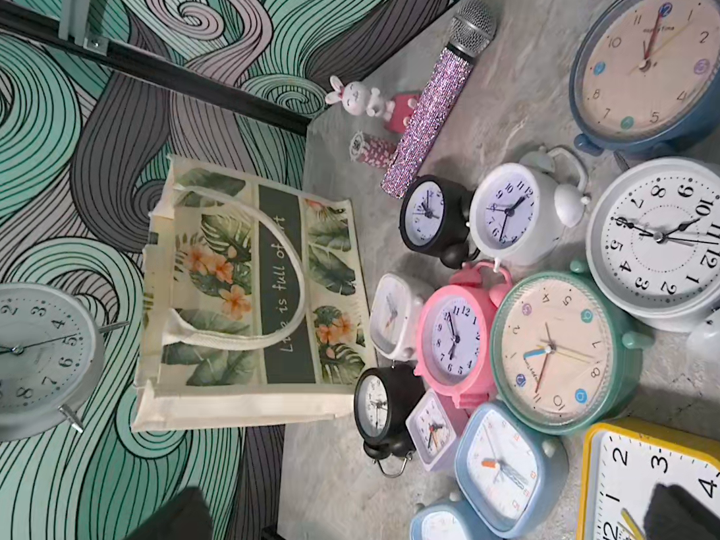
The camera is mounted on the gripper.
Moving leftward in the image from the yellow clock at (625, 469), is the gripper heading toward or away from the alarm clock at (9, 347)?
toward
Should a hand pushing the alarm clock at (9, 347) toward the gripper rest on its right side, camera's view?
no
